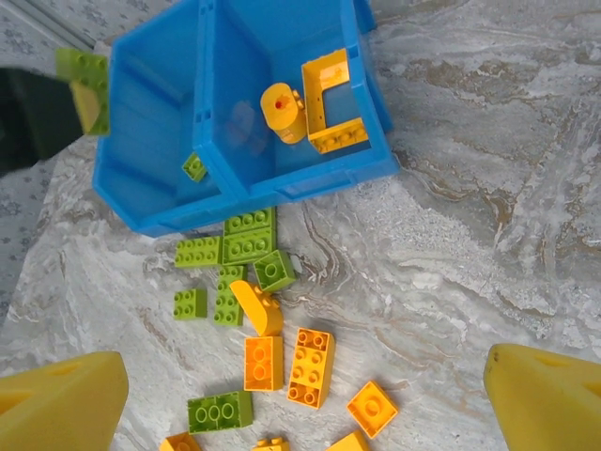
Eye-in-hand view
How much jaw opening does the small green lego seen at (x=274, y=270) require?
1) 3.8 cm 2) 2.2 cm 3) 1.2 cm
1
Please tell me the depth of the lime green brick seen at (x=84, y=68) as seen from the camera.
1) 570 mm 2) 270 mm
2
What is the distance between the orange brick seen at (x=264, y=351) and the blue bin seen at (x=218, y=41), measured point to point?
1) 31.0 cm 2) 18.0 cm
1
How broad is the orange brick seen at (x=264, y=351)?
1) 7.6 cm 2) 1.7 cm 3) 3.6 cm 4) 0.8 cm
3
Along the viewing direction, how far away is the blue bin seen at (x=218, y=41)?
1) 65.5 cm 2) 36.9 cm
2
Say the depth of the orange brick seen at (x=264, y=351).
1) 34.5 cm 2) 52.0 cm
1
